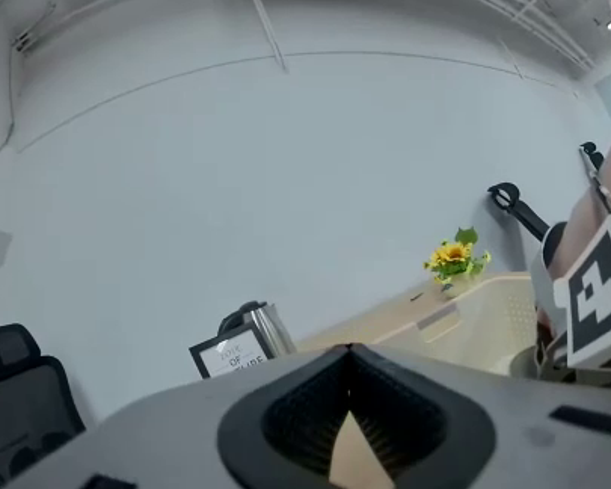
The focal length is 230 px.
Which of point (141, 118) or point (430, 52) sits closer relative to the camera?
point (141, 118)

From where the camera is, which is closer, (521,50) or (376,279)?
(376,279)

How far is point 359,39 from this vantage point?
1110mm

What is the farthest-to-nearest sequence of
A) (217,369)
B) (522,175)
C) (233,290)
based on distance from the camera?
(522,175) → (233,290) → (217,369)

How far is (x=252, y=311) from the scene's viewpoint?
2.003 feet

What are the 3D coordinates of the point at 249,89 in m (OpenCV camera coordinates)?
(-0.291, -0.745, 0.978)

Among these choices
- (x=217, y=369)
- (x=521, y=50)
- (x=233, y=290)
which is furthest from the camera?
(x=521, y=50)

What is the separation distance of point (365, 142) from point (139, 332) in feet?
4.242

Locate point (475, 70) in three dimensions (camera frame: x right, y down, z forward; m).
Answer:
(1.346, -1.437, 1.247)

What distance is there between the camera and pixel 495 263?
1.037 meters

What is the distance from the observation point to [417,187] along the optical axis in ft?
3.354

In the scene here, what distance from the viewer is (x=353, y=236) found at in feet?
3.135

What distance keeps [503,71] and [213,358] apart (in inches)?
113.28

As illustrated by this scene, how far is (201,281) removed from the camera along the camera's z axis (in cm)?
86.2

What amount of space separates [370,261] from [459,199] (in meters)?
0.643

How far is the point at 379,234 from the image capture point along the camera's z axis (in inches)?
38.18

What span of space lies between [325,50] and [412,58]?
2.056 ft

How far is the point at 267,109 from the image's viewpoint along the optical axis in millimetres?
977

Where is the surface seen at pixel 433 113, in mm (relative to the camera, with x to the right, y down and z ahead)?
(747, -785, 1102)

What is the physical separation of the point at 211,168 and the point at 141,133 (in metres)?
0.409

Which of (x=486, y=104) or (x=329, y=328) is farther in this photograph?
(x=486, y=104)

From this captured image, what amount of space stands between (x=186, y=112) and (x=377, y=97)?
38.49 inches

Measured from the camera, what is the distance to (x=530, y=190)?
3.804ft
